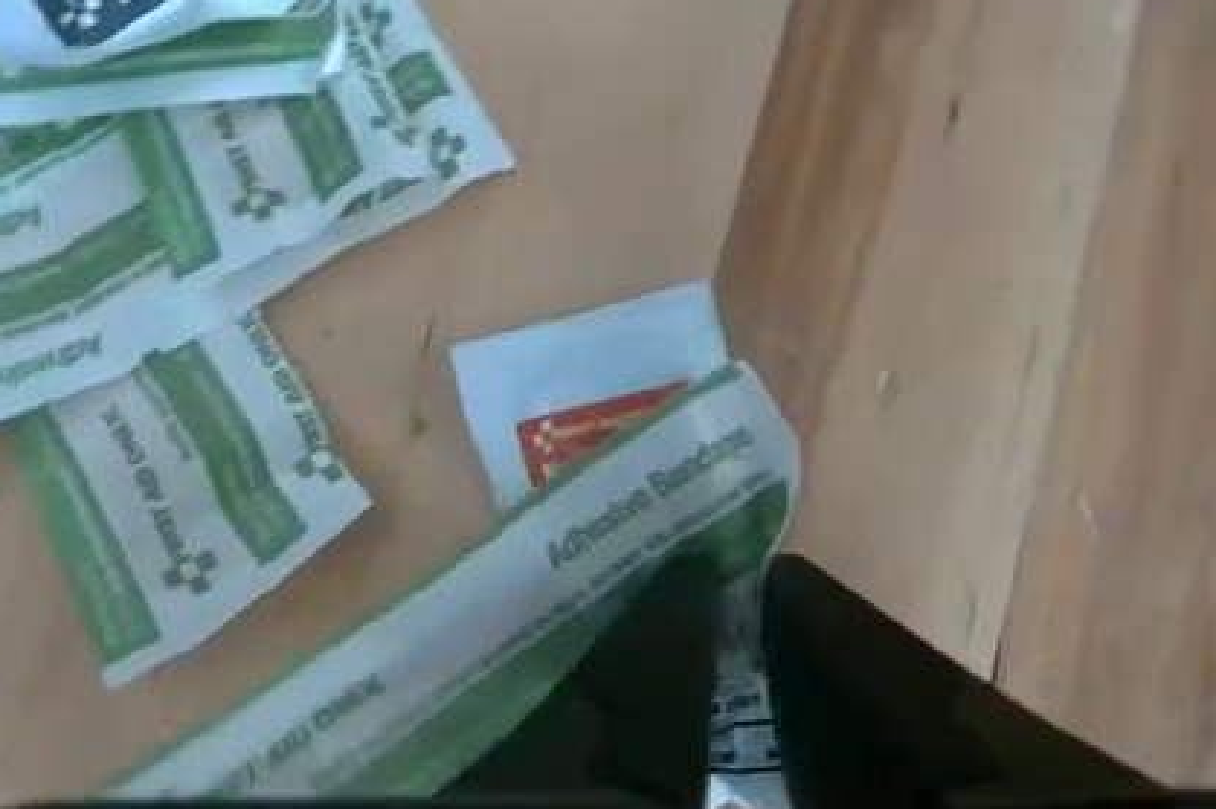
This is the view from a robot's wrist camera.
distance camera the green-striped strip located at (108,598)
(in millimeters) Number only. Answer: 98
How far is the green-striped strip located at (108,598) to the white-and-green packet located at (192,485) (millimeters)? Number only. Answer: 15
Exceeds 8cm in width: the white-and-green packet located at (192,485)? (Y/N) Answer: N
